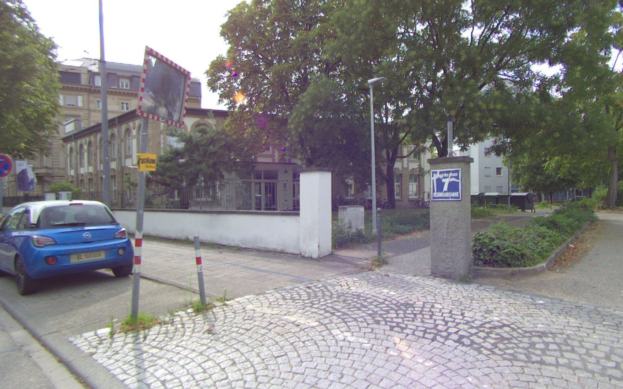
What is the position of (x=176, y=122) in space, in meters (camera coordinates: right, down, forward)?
(-1.76, -0.91, 4.59)

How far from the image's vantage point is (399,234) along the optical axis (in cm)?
1134

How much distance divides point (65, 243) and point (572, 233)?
13094 mm

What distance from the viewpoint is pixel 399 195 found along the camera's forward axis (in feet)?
112

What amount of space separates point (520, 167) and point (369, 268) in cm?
4276

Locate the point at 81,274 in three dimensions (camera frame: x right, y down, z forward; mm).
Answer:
(-3907, 1315, 5965)

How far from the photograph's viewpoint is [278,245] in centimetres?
848

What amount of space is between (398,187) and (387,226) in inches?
851

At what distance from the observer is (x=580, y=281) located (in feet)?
18.6

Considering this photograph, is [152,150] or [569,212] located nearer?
[569,212]

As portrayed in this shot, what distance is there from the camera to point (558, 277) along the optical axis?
19.2ft

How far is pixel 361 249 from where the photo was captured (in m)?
9.06

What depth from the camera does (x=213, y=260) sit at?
27.6 feet

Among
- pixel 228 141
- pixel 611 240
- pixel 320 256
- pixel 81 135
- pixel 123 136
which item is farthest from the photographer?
pixel 81 135

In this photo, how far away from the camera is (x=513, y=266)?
19.2 ft

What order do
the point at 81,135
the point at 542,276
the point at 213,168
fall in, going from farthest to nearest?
the point at 81,135 > the point at 213,168 > the point at 542,276

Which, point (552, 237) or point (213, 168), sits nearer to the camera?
point (552, 237)

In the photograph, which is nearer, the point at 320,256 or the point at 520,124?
the point at 320,256

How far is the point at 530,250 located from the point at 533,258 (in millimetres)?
262

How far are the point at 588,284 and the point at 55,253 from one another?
851cm

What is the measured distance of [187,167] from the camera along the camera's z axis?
67.6 feet

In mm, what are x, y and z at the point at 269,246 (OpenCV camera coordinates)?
(-1044, 1251, 8683)

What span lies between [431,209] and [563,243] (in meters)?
5.22
